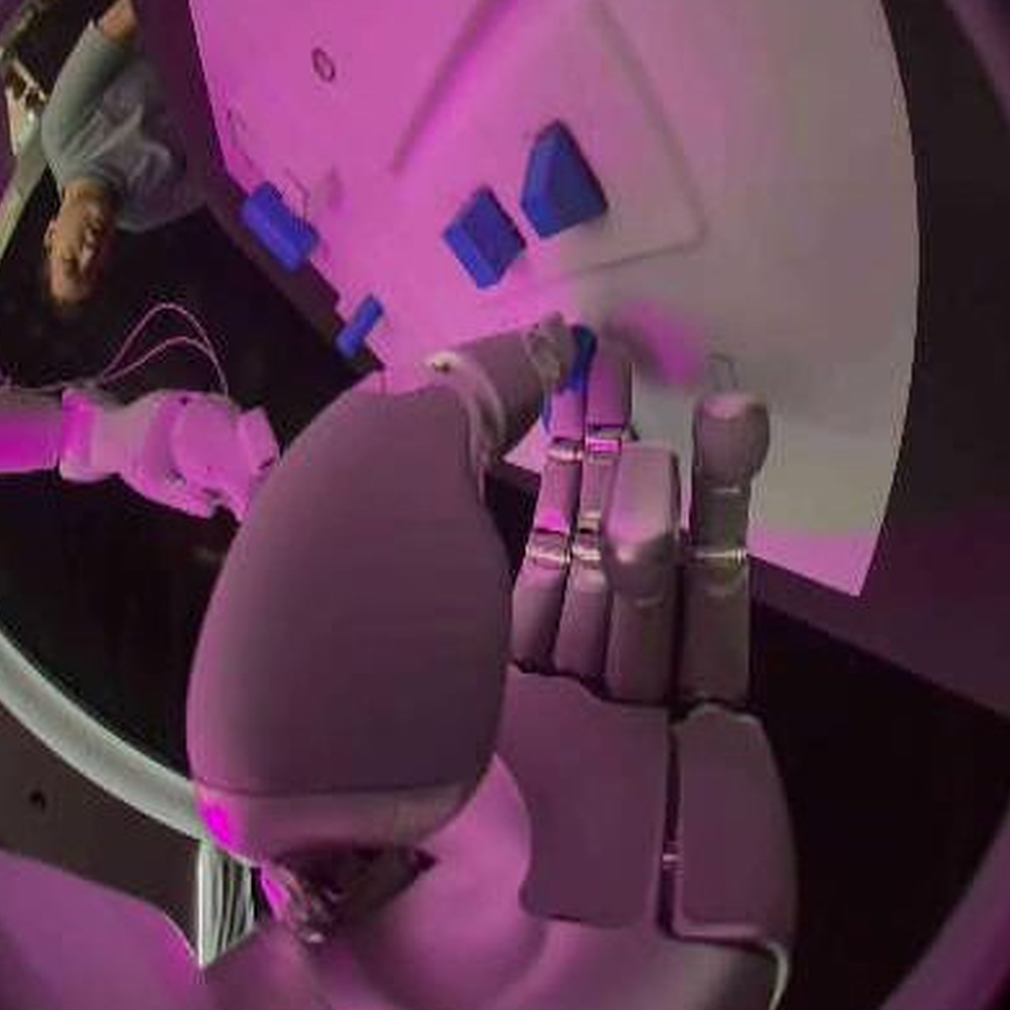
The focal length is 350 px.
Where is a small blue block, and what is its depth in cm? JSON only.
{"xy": [560, 192], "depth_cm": 7.2}
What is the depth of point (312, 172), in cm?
14.9
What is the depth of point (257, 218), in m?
0.210
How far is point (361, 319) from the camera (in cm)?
22.1
